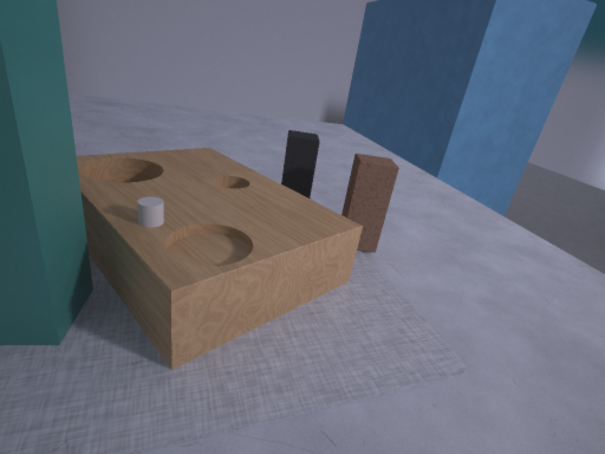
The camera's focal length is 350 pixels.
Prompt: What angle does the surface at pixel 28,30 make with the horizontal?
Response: around 90 deg

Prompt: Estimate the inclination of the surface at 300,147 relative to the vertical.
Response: around 0 deg

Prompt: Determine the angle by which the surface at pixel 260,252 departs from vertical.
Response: around 90 deg

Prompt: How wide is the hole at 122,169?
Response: around 5.5 cm

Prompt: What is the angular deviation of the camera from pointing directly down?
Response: around 64 deg

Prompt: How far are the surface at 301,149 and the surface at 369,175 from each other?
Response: around 6.9 cm

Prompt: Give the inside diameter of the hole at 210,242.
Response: around 4.3 cm

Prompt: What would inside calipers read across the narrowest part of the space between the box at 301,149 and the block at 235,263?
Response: around 2.4 cm

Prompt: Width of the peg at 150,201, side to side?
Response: around 1.3 cm

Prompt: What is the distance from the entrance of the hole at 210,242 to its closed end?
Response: around 0.6 cm

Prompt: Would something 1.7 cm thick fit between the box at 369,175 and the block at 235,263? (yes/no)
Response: yes

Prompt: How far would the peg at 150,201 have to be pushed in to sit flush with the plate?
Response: around 1.2 cm

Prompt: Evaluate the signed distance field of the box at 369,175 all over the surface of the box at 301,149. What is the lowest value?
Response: around 3.6 cm

